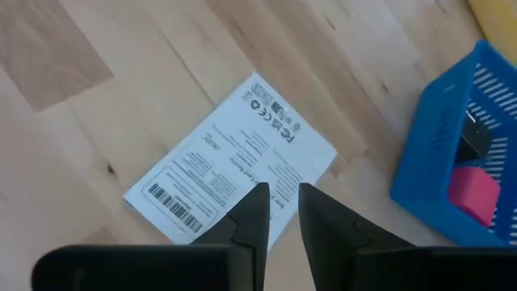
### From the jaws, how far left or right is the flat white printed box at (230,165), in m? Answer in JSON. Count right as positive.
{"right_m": -0.028}

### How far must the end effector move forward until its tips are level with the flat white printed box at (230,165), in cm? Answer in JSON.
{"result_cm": 4.8}

